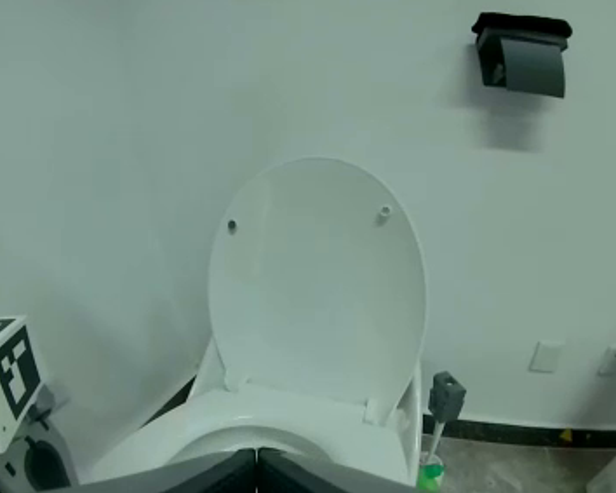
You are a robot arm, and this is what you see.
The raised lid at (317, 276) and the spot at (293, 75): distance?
55.5 centimeters
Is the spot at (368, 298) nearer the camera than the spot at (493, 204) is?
yes
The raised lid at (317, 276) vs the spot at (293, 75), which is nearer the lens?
the raised lid at (317, 276)
